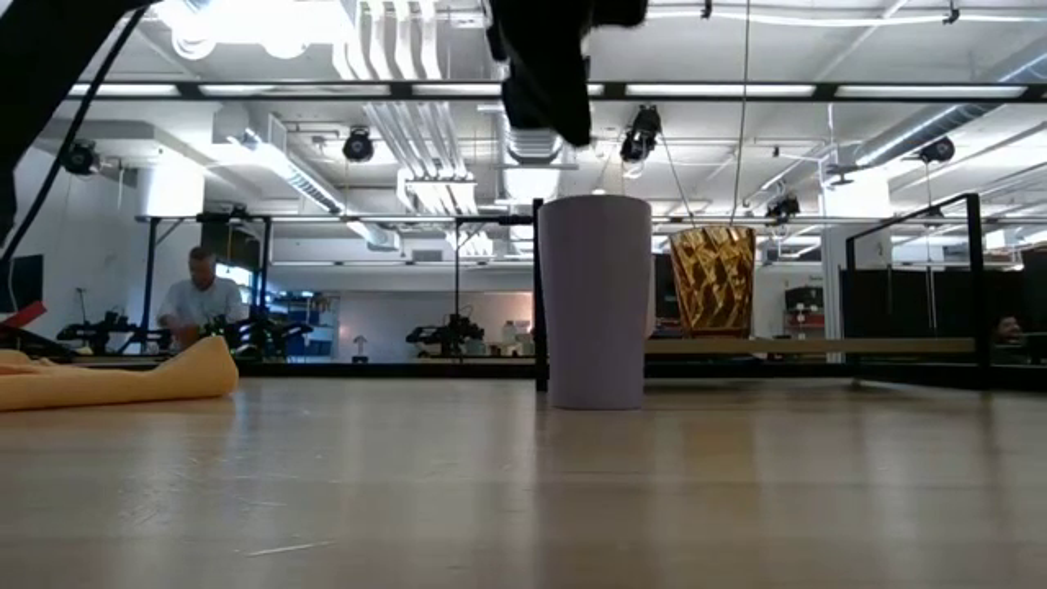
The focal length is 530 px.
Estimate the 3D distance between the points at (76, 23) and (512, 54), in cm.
32.0
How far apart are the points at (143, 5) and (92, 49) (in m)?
0.051
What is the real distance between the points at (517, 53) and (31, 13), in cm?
34.1
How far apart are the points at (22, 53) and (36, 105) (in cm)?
3.8
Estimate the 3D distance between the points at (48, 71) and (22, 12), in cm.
3.8
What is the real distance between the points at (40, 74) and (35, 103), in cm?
2.2
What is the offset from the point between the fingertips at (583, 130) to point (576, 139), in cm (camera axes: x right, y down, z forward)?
-0.3, 0.4, 0.6
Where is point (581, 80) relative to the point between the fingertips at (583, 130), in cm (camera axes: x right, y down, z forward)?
-0.2, -2.6, -1.0
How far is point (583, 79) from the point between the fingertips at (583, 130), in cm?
2.9
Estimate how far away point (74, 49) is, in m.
0.389
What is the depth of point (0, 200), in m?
0.385
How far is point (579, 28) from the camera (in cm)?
32.7
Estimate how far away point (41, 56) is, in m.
0.373
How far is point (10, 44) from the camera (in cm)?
36.5
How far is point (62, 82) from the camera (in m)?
0.395
